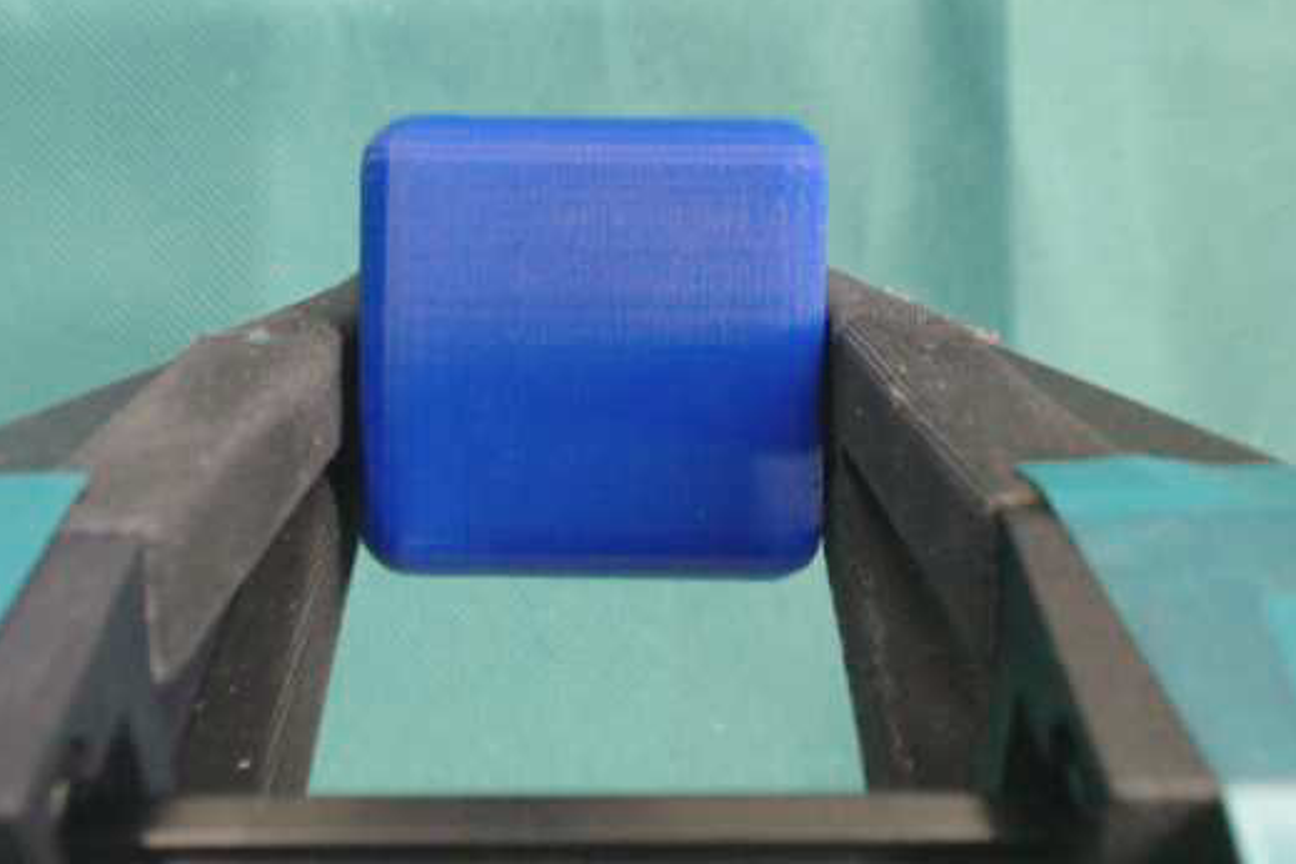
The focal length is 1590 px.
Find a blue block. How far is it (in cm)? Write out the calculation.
Pixel: (598, 290)
Endpoints: (363, 345), (822, 345)
Apparent span = 822 − 363 = 459 px
Actual span ≈ 3.9 cm
Distance = focal length × actual span / apparent span = 1590 × 3.9 / 459 = 13.5 cm
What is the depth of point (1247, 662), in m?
0.084
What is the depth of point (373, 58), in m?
0.260
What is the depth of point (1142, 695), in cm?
7.9
